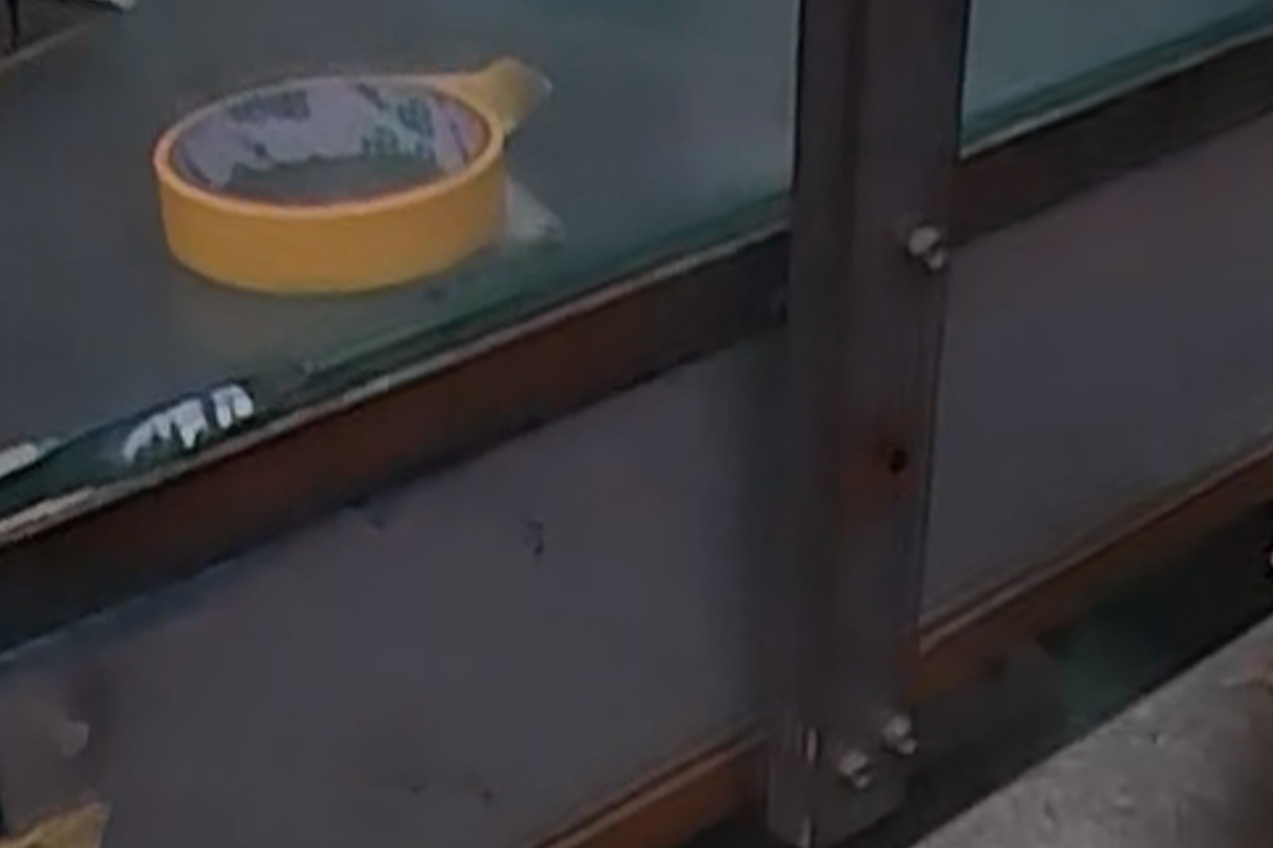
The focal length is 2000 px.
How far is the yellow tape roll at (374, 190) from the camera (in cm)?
49.3
